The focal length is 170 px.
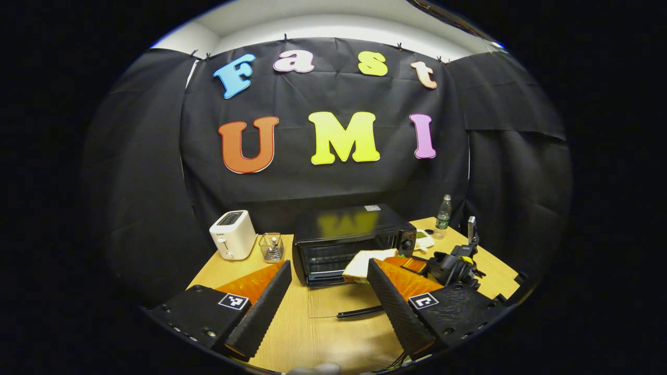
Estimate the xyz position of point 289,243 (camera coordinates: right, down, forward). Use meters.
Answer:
(-0.192, 0.267, 0.711)

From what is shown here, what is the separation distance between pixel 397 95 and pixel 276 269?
1044mm

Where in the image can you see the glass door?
(343, 304)

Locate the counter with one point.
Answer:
(313, 339)

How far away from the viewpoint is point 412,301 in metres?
0.063

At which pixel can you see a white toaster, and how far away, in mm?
(233, 241), 516 mm

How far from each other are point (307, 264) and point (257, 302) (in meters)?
0.407

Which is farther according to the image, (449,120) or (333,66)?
(449,120)

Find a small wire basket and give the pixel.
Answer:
[272,246]

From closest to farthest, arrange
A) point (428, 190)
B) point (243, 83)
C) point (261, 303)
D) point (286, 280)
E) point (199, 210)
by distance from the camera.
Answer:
point (261, 303), point (286, 280), point (243, 83), point (199, 210), point (428, 190)

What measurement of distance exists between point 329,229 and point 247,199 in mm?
534

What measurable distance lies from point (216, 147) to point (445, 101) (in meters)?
1.507

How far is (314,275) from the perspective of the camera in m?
0.448

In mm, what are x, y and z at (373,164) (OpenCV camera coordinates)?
(223, -166, 845)

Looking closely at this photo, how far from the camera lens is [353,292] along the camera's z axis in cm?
41.5

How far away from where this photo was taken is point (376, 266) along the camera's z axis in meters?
0.126

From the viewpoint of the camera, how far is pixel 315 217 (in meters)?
0.546

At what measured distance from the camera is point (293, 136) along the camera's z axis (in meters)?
0.756

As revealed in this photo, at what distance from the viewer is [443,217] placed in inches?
23.50

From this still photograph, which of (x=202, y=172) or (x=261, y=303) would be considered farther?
(x=202, y=172)

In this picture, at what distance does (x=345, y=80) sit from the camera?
2.364 feet
